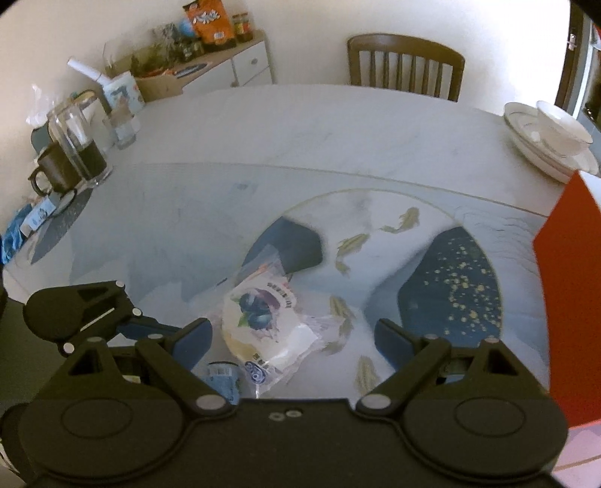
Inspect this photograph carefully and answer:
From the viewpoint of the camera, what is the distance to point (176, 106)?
22.25 inches

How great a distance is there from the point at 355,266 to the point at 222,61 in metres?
0.873

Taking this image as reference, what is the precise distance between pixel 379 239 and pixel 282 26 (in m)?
1.132

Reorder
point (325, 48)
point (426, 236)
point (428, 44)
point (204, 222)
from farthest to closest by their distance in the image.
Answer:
point (325, 48)
point (428, 44)
point (204, 222)
point (426, 236)

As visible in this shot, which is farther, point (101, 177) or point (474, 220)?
point (101, 177)

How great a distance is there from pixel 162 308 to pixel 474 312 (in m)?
0.285

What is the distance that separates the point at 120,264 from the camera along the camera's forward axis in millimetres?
287

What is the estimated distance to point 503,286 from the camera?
8.19 inches

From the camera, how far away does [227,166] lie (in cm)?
36.5

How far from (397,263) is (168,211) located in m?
0.275

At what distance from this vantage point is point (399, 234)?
0.852 ft

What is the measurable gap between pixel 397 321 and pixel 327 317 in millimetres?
57

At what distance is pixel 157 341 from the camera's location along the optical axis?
91 mm

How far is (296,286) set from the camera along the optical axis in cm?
24.1

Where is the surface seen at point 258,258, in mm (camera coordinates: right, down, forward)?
(-34, 2, 265)

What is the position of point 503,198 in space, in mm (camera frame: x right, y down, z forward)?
(259, -71, 270)

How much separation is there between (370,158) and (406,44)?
32.80 inches

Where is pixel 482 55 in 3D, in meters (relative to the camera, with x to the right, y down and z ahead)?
(0.727, -0.773, 0.679)

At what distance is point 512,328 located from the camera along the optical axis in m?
0.184

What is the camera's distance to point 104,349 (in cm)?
6.9

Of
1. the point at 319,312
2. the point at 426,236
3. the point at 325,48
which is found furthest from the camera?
the point at 325,48

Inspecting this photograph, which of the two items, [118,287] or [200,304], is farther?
[200,304]
